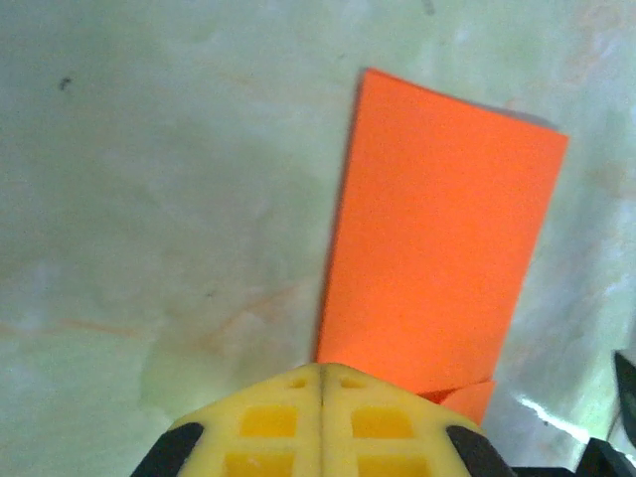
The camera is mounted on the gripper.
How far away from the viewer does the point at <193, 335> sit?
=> The z-distance from the camera to the point at <193, 335> is 3.2 inches.
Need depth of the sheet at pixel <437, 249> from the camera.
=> The sheet at pixel <437, 249> is at a depth of 4.7 inches.
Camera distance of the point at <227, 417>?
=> From where the picture was taken, the point at <227, 417> is about 2.6 inches away.
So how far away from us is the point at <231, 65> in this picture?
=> Along the camera's viewing axis, the point at <231, 65> is 2.7 inches out.
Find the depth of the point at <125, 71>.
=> Measured from the camera, the point at <125, 71> is 2.4 inches away.
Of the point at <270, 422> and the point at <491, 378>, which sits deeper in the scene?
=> Given the point at <270, 422> and the point at <491, 378>, the farther one from the lens is the point at <491, 378>.
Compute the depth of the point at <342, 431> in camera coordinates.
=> Relative to the camera, the point at <342, 431> sits at a depth of 2.5 inches.
